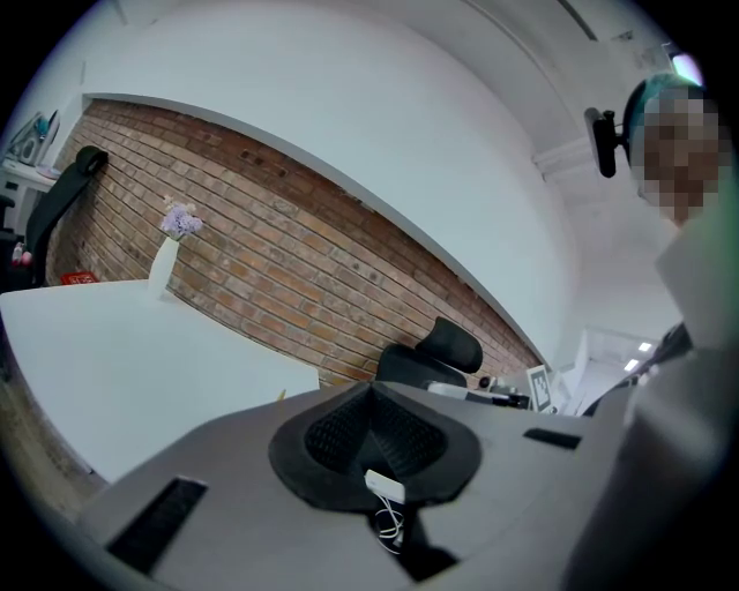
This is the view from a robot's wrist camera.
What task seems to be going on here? Possibly handling a small white corded object
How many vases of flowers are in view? There is one vase of flowers.
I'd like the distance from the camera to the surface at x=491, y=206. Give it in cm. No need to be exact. Around 76 centimetres
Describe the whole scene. This is a tilted fisheye view of a bright office-like room with a brick wall, white upper walls and black chairs. A white table with flowers on it is on the left, and a person with a blurred face is on the right. In the foreground is a grey surface with a dark, textured gripper and a small white object with a looped white cord.
